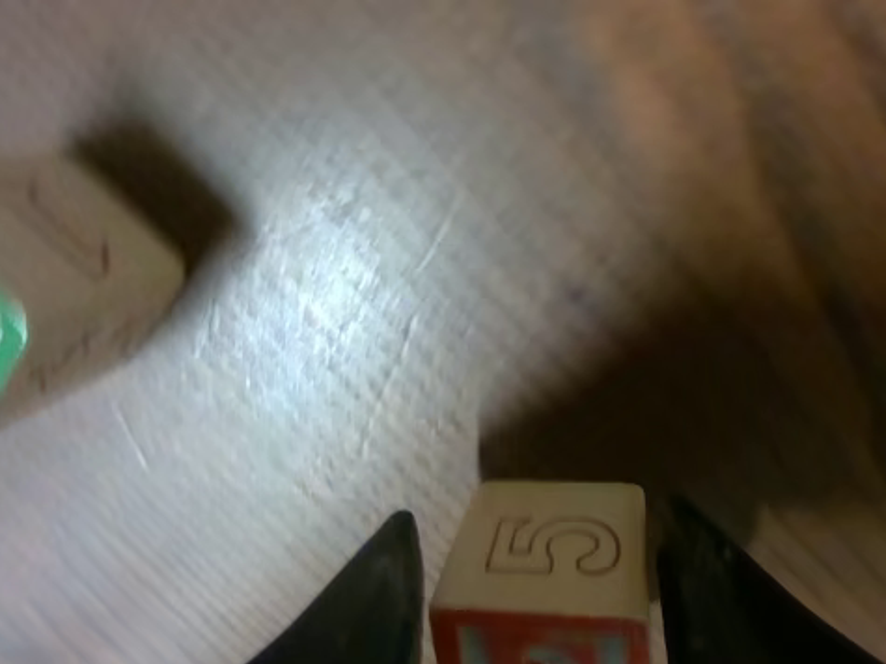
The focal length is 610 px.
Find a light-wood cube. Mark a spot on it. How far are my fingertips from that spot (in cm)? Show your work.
Where the fingertips would meet: at (522, 555), depth: about 9.5 cm
Light-wood cube: at (539, 605), depth: about 7.2 cm
Ahead = object depth - fingertip depth = 7.2 - 9.5 = -2.3 cm
Right of the fingertips: about 0.2 cm
Down from the fingertips: about -0.2 cm
Distance = sqrt(ahead^2 + right^2 + down^2) = sqrt((-2.3)^2 + 0.2^2 + (-0.2)^2) = 2.3 cm
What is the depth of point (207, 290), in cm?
10.5
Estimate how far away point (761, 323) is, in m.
0.092
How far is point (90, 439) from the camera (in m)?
0.121
